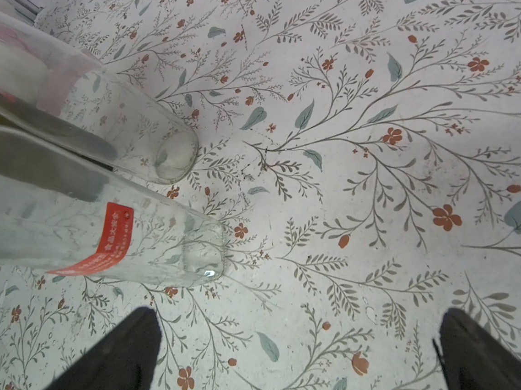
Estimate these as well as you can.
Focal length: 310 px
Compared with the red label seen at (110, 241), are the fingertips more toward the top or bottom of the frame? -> The fingertips are closer to the bottom edge than the red label seen at (110, 241).
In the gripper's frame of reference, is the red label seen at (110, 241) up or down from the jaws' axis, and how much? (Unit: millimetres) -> Move 47 mm down.
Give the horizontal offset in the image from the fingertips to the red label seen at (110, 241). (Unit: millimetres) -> My estimate is 122 mm left.
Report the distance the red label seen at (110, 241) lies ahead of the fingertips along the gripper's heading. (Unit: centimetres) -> Approximately 8.8 cm.
